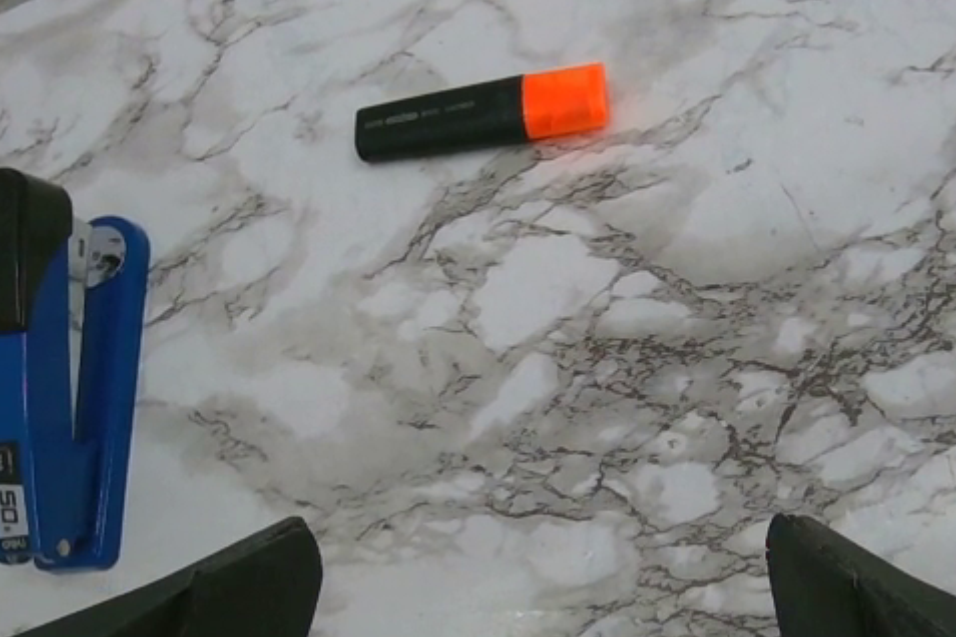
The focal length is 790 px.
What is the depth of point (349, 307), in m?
0.316
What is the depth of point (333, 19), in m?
0.355
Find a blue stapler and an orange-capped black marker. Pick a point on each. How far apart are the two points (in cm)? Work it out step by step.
Blue stapler: at (43, 407), depth ≈ 28.5 cm
Orange-capped black marker: at (484, 113), depth ≈ 31.1 cm
Offset in the image plane ≈ 19.7 cm
Depth offset = 31.1 - 28.5 = 2.6 cm
Straight-line distance = √(offset in the image plane² + depth offset²) = √(19.7² + 2.6²) = 19.9 cm
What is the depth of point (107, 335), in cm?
32.3
